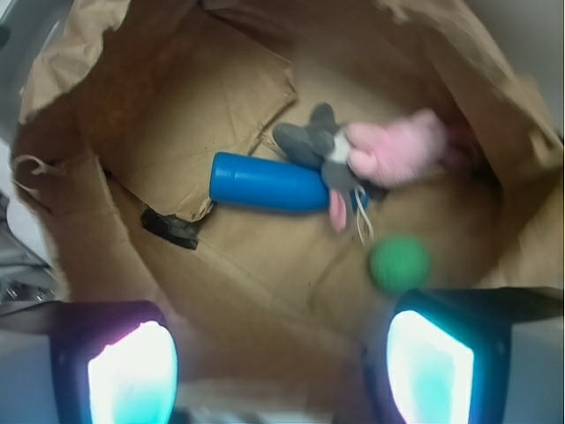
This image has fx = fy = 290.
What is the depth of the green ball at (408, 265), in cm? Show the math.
Actual span ≈ 4.8 cm
Endpoints: (368, 265), (430, 265)
Span in pixels = 430 − 368 = 62 px
Distance = focal length × actual span / span in pixels = 290 × 4.8 / 62 = 22.5 cm
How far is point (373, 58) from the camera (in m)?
0.214
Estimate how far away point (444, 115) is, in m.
0.205
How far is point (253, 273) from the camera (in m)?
0.249
